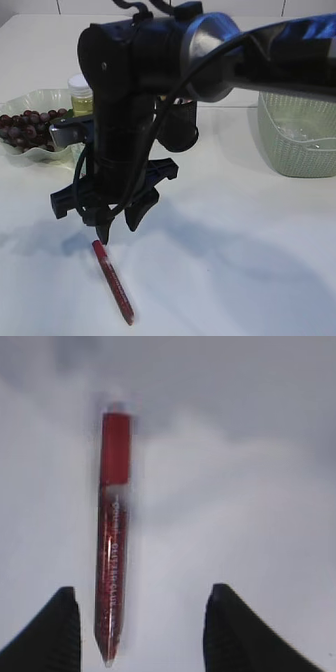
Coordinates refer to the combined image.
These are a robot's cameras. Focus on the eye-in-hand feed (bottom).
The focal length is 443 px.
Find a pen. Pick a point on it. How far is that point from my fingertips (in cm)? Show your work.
Where the fingertips would meet: pixel (140, 597), depth ≈ 12.1 cm
Pen: pixel (112, 559), depth ≈ 21.8 cm
Forward = object depth - fingertip depth = 21.8 - 12.1 = 9.7 cm
Right of the fingertips ≈ -1.4 cm
Down from the fingertips ≈ 0.2 cm
Straight-line distance = √(forward² + right² + down²) = √(9.7² + (-1.4)² + 0.2²) = 9.8 cm
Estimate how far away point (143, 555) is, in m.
0.230
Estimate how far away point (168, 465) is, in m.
0.217
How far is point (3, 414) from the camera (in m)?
0.224
